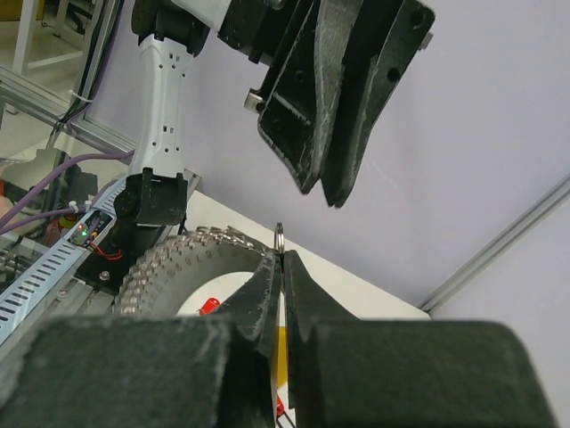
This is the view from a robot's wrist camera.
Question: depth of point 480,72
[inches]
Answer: around 27.0 in

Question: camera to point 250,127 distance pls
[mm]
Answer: around 767 mm

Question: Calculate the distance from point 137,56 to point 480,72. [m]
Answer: around 0.690 m

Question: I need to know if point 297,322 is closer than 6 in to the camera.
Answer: yes

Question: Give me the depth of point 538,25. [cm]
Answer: around 64.0 cm

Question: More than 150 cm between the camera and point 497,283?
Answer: no

